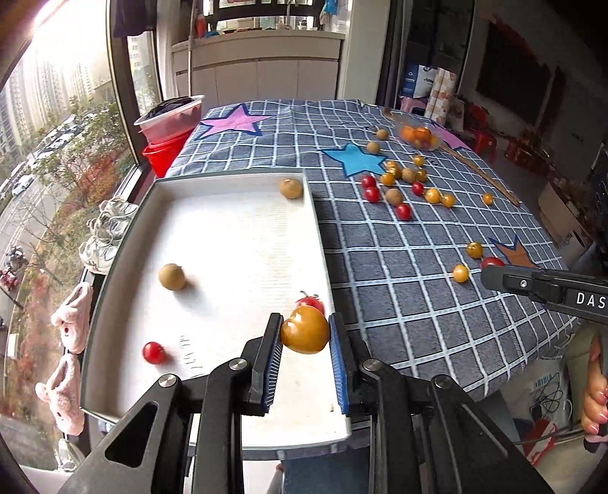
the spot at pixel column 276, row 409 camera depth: 14.6cm
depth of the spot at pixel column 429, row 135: 41.7cm
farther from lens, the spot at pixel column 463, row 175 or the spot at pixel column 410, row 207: the spot at pixel column 463, row 175
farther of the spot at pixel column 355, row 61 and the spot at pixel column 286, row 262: the spot at pixel column 355, row 61
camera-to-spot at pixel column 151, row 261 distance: 21.7cm
